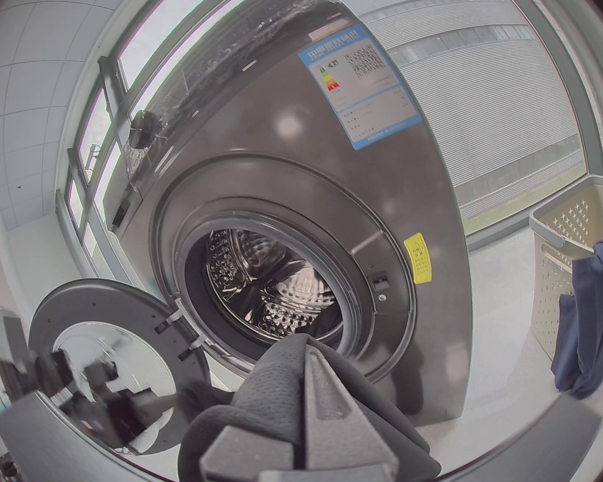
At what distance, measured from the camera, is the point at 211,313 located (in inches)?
14.30

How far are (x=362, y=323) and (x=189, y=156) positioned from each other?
0.302 meters

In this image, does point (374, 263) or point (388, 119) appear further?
point (374, 263)

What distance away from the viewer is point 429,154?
13.7 centimetres

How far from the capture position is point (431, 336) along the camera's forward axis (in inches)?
7.76

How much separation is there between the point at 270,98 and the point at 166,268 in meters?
0.342

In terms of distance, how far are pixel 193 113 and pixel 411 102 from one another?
0.225 metres

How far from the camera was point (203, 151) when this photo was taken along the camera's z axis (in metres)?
0.195

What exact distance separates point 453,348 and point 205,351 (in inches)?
18.87

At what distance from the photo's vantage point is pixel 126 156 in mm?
235

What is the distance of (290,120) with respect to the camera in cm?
16.0

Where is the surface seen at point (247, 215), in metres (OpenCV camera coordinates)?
(-0.062, -0.030, 0.214)

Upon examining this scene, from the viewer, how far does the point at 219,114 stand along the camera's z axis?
0.566 ft

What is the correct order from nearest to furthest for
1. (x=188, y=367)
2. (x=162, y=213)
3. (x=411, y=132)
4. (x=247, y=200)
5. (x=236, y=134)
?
(x=411, y=132), (x=236, y=134), (x=247, y=200), (x=162, y=213), (x=188, y=367)

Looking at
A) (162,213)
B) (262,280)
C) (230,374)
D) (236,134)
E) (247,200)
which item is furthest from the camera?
(262,280)

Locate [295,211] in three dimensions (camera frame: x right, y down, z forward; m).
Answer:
(-0.006, -0.032, 0.204)

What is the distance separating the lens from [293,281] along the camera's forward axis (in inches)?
23.65

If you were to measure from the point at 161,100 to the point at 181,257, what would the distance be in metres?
0.239

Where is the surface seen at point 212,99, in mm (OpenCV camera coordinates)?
(-96, -155, 167)

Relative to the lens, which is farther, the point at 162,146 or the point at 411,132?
the point at 162,146

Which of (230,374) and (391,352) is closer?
(391,352)

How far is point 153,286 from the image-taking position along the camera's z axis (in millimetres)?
352

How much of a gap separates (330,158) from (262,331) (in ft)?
1.310
